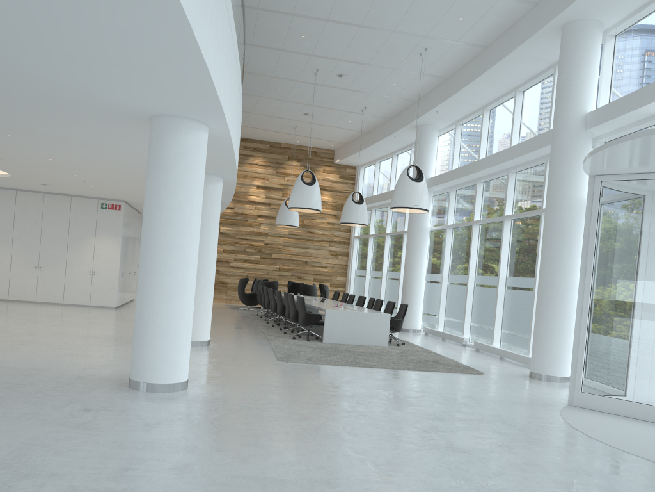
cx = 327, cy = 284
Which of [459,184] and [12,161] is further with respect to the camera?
[459,184]

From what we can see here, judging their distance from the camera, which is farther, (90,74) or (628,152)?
(628,152)

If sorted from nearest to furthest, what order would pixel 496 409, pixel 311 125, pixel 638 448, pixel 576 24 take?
pixel 638 448
pixel 496 409
pixel 576 24
pixel 311 125

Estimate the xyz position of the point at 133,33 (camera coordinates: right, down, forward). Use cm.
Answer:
(-141, -182, 411)

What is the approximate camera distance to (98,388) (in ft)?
20.8

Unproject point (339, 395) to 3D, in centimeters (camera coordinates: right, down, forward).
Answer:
(16, 137, 707)

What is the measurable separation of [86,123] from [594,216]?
6694 millimetres

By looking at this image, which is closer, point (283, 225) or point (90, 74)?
point (90, 74)

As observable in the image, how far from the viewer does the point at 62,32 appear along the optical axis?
4.22 m

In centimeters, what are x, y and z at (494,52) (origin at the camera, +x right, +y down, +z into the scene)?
(351, -489, 1194)

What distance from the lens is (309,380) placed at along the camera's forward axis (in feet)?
25.8

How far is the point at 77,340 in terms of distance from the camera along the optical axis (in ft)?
31.8

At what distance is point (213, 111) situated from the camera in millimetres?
6021

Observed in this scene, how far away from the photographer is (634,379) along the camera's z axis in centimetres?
724

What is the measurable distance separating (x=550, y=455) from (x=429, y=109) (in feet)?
39.4

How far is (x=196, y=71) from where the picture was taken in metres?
4.81

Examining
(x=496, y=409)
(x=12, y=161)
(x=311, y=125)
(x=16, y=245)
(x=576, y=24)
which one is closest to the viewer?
(x=496, y=409)

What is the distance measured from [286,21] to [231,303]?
42.9 ft

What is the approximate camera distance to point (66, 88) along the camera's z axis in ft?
18.5

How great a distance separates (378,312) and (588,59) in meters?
6.31

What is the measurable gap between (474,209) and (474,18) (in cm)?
493

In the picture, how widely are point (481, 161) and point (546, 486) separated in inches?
413

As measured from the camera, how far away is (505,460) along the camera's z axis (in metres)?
4.95
